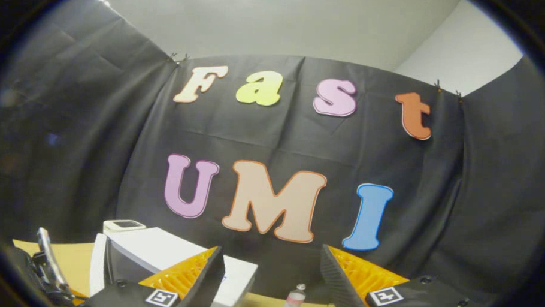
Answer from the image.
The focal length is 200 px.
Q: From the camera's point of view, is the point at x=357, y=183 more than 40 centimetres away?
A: yes
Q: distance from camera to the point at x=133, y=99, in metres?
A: It's about 0.856 metres away.
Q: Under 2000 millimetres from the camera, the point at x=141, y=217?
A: yes
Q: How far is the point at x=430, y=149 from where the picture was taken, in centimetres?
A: 62.9 centimetres.
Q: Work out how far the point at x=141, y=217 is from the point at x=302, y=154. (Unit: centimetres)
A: I get 85.2 centimetres.
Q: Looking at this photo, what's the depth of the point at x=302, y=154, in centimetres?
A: Looks like 72.7 centimetres.
